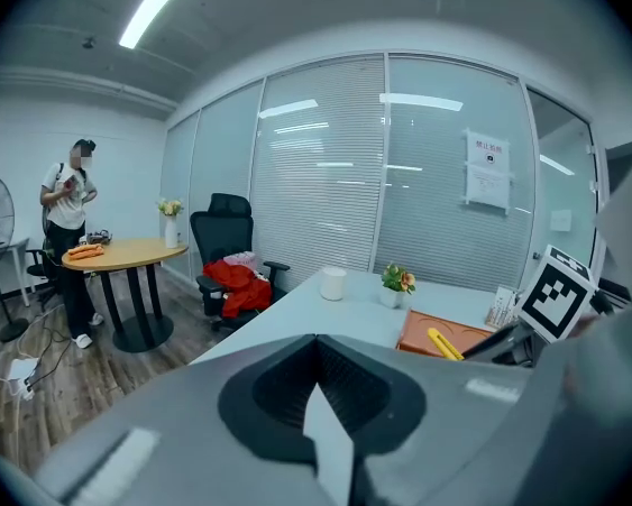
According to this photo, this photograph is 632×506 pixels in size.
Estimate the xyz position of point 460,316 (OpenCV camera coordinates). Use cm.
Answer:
(50.2, 22.3, 46.3)

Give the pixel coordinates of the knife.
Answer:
(445, 342)

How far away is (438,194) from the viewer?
0.87 meters

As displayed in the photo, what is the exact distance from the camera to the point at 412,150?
0.87 m

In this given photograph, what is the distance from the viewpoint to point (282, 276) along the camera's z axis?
1.35 metres

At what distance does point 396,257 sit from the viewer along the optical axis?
102.4 centimetres

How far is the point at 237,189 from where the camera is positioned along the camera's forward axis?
140.0cm

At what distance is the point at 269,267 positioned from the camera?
1.39 m

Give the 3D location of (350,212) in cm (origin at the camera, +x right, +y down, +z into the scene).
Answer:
(22.8, -26.4, 107.8)

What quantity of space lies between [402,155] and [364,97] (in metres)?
0.51

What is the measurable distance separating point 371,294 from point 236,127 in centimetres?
181.5

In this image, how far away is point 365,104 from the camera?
908 millimetres

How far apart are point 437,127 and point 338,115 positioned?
2.170ft

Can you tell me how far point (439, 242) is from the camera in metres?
0.91

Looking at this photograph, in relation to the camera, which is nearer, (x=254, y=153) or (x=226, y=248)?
(x=226, y=248)

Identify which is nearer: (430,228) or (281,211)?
(430,228)

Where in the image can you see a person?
[65, 213]

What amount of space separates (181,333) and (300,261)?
1175 millimetres

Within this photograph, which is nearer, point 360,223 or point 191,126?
point 360,223
